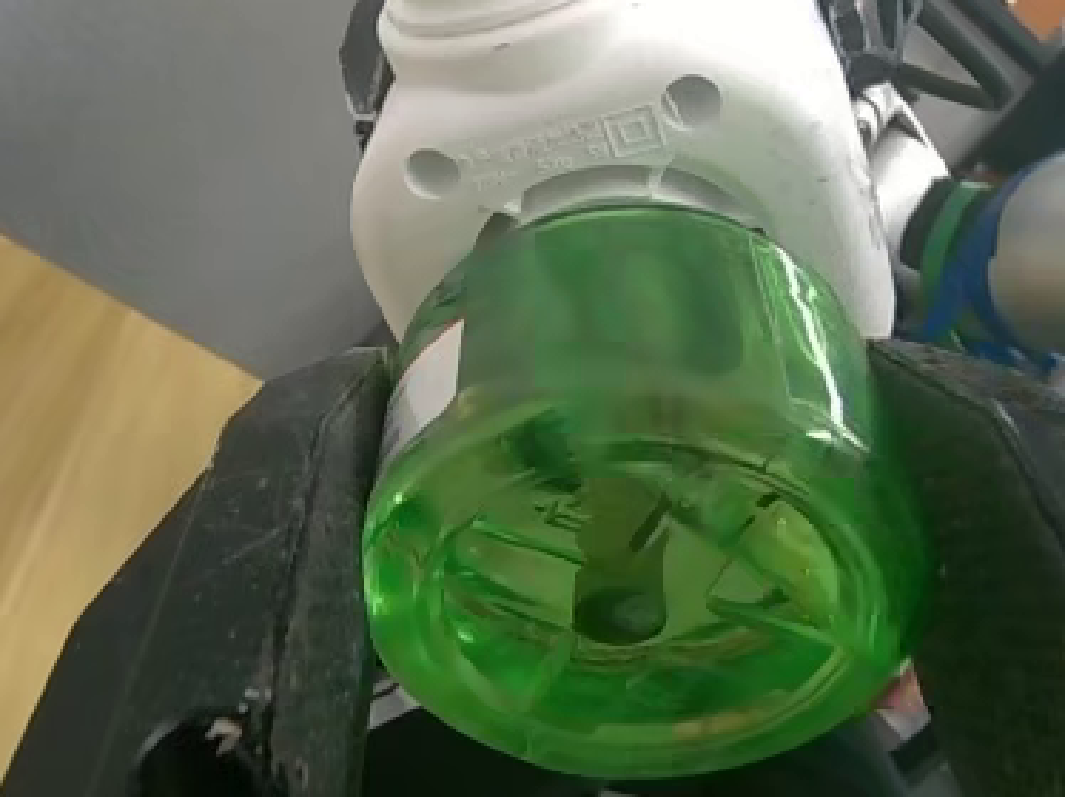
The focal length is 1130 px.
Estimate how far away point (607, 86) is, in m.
0.10
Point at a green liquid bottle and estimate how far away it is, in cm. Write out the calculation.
Location: (644, 553)
Opposite edges: (536, 222), (702, 770)
Span in the image = √((702 − 536)² + (770 − 222)²) = 573 px
Actual span ≈ 4.5 cm
Depth = focal length × actual span / span in the image = 1130 × 4.5 / 573 = 8.9 cm
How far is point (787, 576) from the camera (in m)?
0.08
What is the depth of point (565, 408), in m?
0.08
